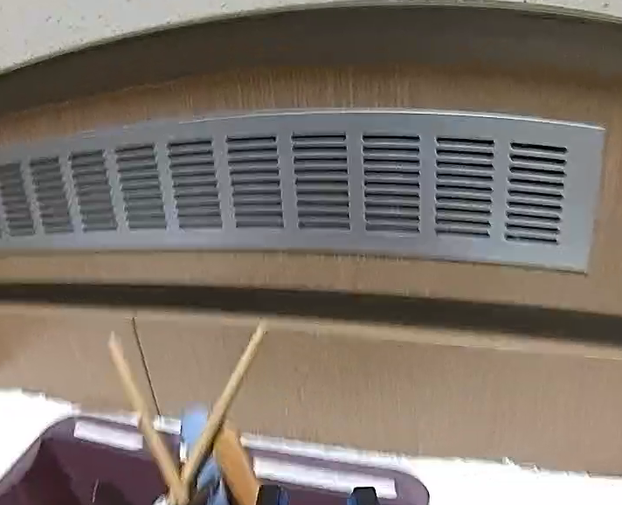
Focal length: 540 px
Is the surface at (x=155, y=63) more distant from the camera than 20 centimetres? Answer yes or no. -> yes
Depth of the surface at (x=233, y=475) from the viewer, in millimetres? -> 201
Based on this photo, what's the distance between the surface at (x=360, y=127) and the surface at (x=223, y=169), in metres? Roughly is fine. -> 0.08
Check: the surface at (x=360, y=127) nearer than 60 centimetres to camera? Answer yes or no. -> yes
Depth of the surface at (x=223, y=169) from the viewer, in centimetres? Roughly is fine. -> 30
